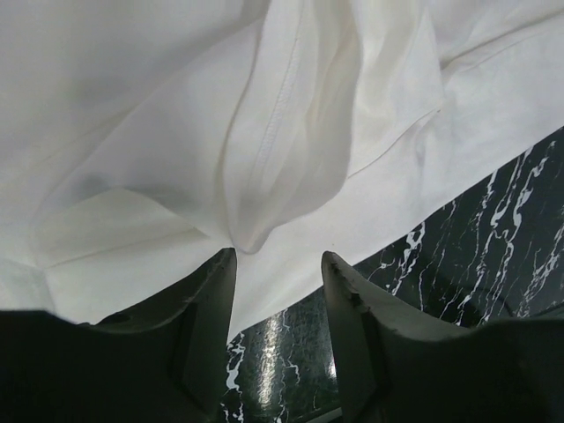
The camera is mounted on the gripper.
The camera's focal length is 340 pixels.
the white cloth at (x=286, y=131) depth from viewpoint = 7.2 inches
